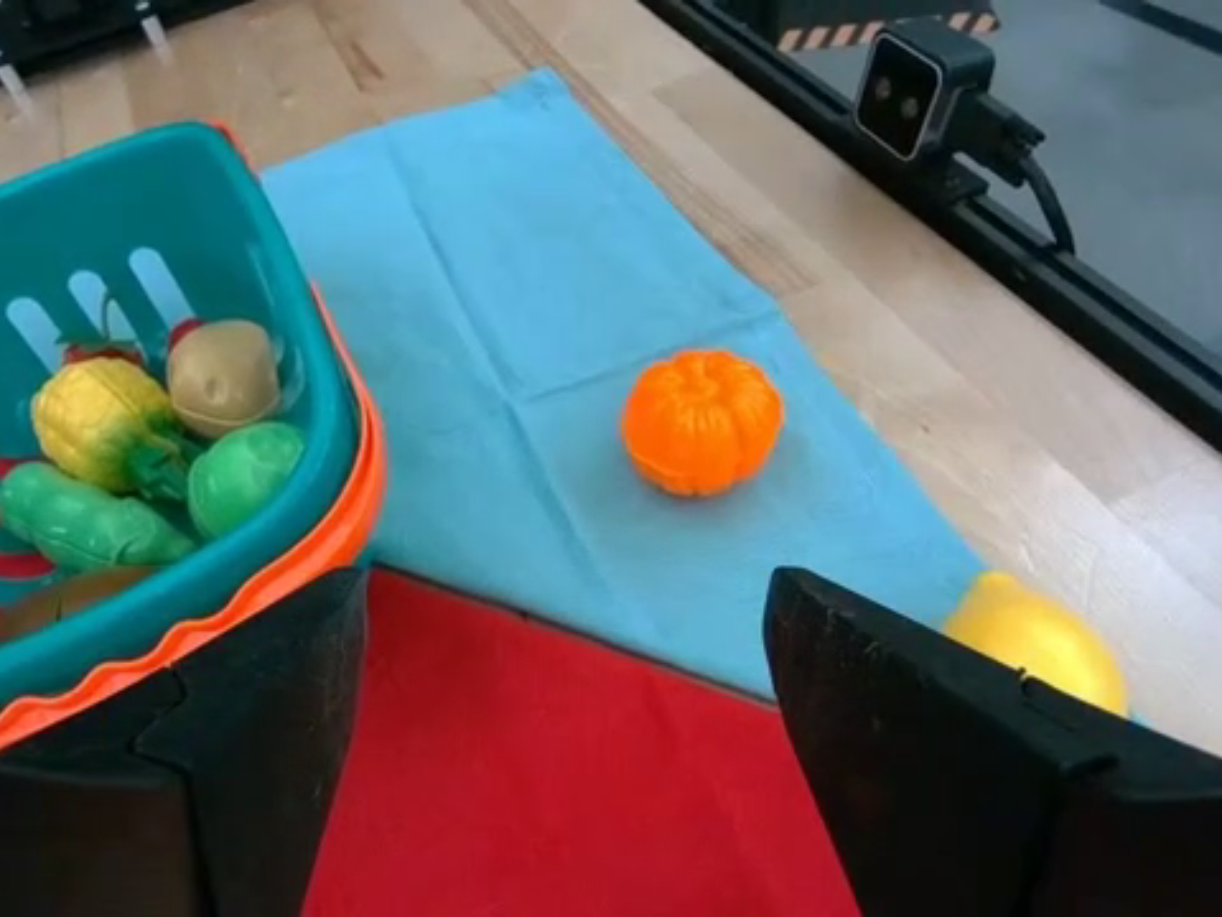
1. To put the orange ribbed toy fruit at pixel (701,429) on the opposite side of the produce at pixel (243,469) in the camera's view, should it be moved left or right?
left
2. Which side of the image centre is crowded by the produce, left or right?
left
